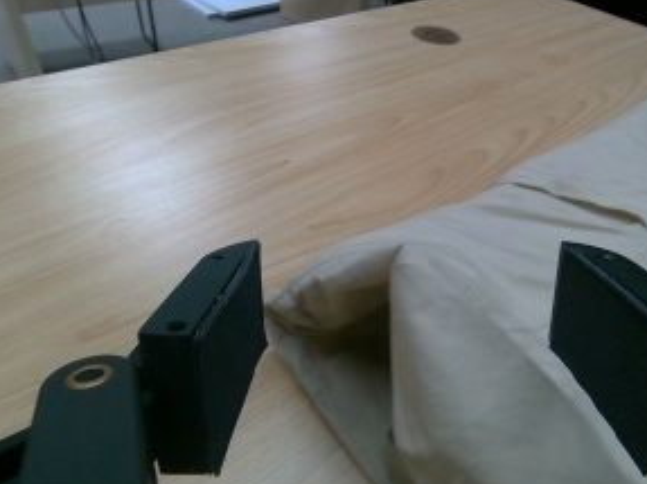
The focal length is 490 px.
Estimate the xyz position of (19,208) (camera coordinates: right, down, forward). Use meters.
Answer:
(-0.154, -0.017, 0.261)

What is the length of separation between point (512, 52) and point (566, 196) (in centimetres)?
25.1

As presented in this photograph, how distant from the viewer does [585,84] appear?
40.6cm

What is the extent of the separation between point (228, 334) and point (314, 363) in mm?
119

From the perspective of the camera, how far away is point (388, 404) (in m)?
0.183

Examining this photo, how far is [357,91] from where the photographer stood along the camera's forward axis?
0.375 meters

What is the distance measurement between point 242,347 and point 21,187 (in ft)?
0.791

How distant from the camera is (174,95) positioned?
355mm

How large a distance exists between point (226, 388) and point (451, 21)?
1.694 feet

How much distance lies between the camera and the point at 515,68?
0.422 meters

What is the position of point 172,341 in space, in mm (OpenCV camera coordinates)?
(-20, 14, 69)

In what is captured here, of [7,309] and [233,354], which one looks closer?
[233,354]

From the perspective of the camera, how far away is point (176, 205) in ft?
0.876

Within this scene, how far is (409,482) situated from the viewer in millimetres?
161

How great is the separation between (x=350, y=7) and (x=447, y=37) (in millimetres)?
1633

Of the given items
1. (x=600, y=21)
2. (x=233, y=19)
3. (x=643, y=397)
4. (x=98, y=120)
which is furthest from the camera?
(x=233, y=19)

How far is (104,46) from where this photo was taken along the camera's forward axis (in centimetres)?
195.5

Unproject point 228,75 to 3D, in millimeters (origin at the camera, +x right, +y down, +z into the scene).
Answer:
(-71, -128, 383)

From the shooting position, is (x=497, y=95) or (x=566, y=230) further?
(x=497, y=95)

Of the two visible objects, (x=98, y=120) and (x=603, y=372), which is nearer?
(x=603, y=372)

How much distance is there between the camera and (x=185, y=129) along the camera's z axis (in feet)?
1.063

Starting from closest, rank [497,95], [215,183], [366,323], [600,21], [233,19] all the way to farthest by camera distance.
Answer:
[366,323] < [215,183] < [497,95] < [600,21] < [233,19]

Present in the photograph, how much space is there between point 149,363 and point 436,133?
11.72 inches
